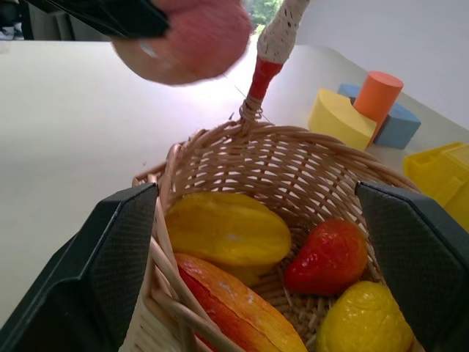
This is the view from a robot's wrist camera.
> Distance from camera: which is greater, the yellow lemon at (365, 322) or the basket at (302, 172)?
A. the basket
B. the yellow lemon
A
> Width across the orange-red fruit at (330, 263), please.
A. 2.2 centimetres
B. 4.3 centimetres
B
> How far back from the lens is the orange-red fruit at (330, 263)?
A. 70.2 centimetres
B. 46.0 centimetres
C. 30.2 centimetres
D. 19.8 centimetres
D
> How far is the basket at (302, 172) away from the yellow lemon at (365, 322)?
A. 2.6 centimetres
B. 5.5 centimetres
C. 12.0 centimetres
C
